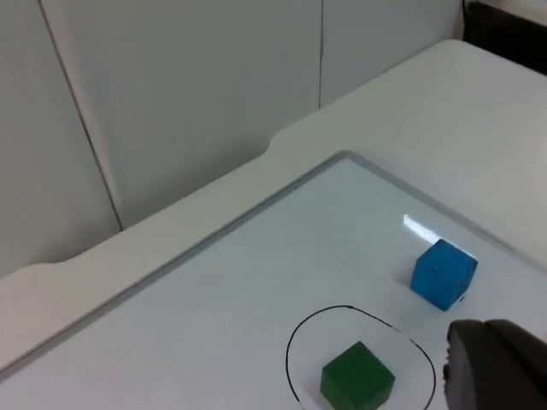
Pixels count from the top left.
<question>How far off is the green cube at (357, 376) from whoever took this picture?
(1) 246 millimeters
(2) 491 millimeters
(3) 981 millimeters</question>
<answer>2</answer>
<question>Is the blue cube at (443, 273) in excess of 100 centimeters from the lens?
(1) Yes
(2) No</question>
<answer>2</answer>
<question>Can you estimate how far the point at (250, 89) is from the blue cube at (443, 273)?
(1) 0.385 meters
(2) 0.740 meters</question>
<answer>1</answer>
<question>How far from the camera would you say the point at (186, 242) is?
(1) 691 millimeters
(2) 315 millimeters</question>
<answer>1</answer>
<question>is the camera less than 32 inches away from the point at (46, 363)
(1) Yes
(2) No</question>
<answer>1</answer>
